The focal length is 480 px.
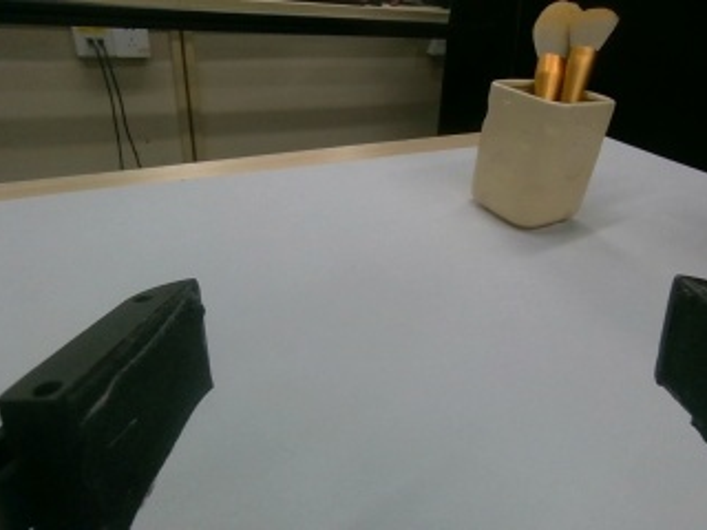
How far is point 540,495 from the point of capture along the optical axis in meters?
0.195

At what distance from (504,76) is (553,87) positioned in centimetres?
101.1

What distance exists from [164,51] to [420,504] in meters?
1.467

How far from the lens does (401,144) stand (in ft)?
2.140

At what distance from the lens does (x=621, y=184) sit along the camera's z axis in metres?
0.518

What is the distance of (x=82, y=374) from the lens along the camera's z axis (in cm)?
6.3

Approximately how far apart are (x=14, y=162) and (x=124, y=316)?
150.8 cm

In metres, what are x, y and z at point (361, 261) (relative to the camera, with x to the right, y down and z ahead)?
(0.006, -0.002, 0.346)

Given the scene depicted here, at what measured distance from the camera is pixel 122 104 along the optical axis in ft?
4.490

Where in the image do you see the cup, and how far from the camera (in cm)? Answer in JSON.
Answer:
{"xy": [540, 153], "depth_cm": 36.8}

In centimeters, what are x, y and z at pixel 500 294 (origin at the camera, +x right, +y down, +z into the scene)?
(10.0, 2.0, 32.0)

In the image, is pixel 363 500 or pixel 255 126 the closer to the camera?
pixel 363 500

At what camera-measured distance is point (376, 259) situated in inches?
13.75

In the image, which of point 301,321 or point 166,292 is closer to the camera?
point 166,292

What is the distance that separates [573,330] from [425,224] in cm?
15.5

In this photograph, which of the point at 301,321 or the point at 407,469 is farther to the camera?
the point at 301,321

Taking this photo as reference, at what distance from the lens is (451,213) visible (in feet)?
1.400

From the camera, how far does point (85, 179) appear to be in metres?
0.481
